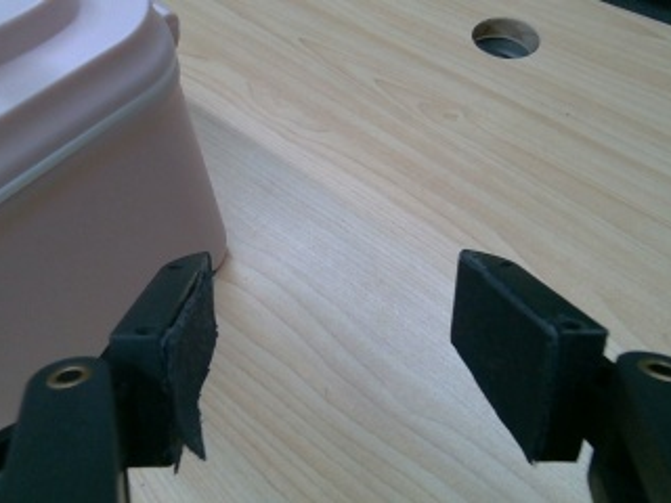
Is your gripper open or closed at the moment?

It's open

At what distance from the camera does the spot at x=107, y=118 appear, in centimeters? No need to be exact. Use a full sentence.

In this image, the depth of the spot at x=107, y=118 is roughly 14 cm.

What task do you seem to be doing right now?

I seem to be working near a pale pink lidded container on a table, but the exact task isn't clear.

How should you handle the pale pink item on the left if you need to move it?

Grip its sides gently, keeping it upright

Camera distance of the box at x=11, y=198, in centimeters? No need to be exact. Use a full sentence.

Looking through the camera, the box at x=11, y=198 is about 13 cm away.

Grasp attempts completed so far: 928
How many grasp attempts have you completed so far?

928 grasp attempts

